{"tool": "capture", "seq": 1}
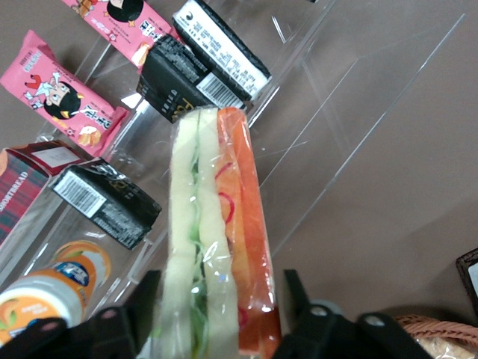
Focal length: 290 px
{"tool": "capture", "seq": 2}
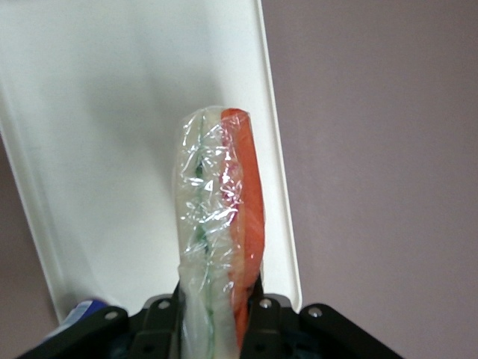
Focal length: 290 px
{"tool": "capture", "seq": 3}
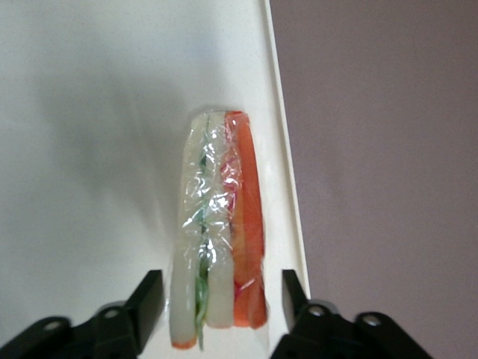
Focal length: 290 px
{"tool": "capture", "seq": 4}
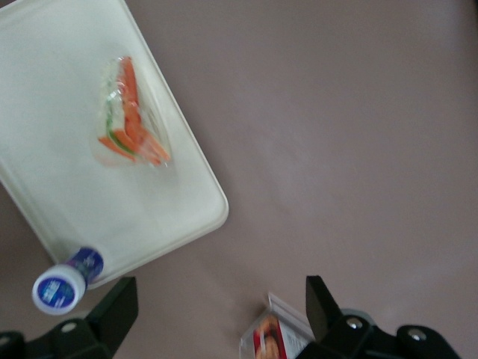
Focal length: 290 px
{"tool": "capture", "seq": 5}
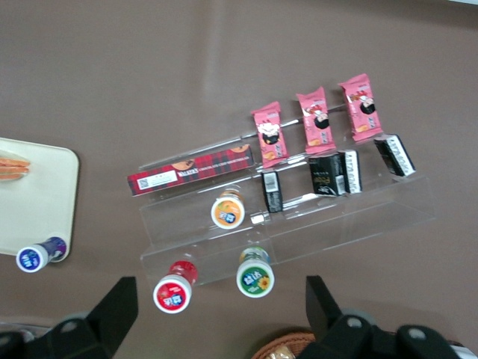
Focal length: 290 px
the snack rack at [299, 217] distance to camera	63.4 centimeters
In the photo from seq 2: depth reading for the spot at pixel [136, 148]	29.0 centimeters
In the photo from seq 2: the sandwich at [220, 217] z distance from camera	13.4 centimeters
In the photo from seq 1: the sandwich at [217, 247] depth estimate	13.4 centimeters
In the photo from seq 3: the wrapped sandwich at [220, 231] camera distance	15.3 centimeters
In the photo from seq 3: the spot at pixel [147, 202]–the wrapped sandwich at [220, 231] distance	9.3 centimeters
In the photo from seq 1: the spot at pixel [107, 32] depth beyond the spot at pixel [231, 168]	9.8 centimeters
